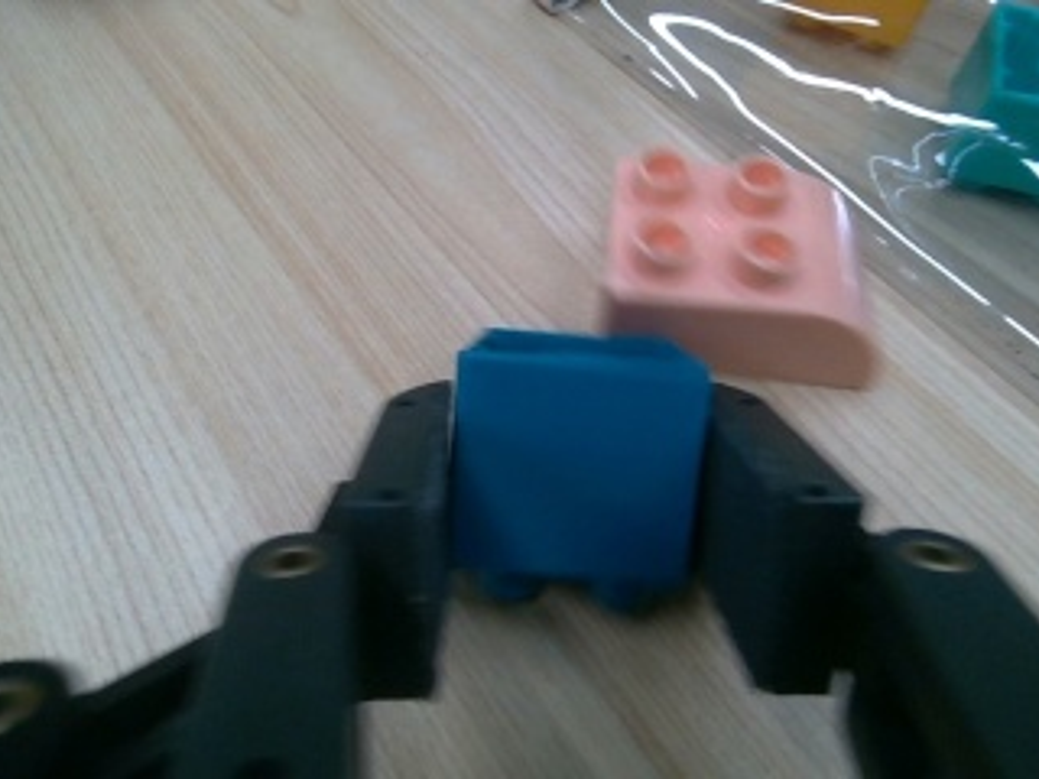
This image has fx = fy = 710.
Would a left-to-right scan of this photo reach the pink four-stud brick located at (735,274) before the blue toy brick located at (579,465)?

no

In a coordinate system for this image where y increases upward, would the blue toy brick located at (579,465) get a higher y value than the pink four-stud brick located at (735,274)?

no

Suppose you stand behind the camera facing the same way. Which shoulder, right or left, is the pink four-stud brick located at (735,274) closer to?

right

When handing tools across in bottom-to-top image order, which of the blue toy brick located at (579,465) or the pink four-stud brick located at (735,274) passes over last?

the pink four-stud brick

